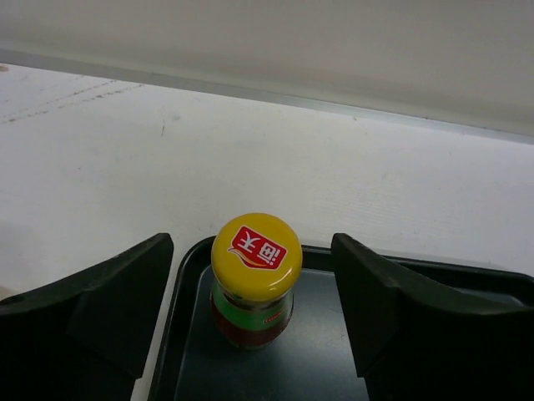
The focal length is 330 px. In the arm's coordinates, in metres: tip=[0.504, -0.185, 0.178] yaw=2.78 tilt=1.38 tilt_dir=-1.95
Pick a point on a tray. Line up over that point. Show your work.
Tray: pixel (309, 363)
Where the gripper would land: (240, 310)
Offset right in the picture ≈ 0.058 m
Offset up in the picture ≈ -0.043 m
Picture right, in the arm's axes = (cos(yaw), sin(yaw)) = (cos(2.78), sin(2.78)) = (-0.935, 0.354)
Picture up, in the arm's axes = (-sin(yaw), cos(yaw)) = (-0.354, -0.935)
Move = offset right × picture right + offset up × picture up = 0.058 × (-0.935, 0.354) + (-0.043) × (-0.354, -0.935) = (-0.039, 0.061) m
Goal = tip + move = (0.504, -0.185) + (-0.039, 0.061) = (0.465, -0.124) m
Distance to move = √((-0.039)² + 0.061²) = 0.072 m
Lined up before moving (within 0.02 m)? 0.072 ≥ 0.02, so no
